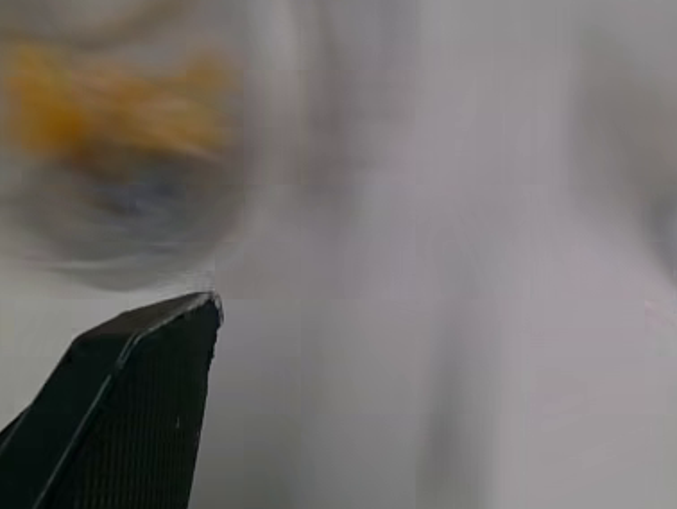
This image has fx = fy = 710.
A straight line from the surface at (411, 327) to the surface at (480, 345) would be 2.3 centimetres long.
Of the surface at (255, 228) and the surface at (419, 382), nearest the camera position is the surface at (419, 382).
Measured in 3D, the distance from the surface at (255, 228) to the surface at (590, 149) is 13.2 centimetres.
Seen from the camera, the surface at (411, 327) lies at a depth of 22.6 centimetres.
